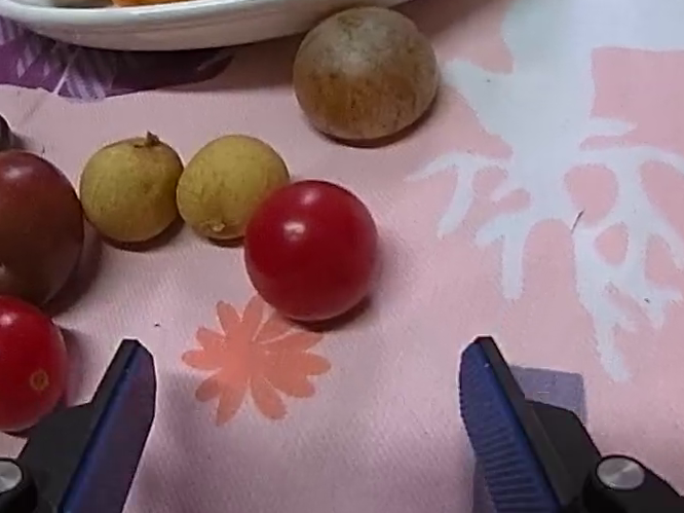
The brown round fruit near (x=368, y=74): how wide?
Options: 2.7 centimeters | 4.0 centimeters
4.0 centimeters
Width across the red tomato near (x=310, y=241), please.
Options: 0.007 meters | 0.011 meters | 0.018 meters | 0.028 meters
0.028 meters
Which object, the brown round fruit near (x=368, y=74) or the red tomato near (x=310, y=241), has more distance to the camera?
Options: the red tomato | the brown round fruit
the brown round fruit
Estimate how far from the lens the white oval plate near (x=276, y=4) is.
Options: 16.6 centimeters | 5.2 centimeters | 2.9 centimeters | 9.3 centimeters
16.6 centimeters
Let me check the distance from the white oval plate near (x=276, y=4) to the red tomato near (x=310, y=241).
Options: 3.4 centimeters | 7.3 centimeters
7.3 centimeters
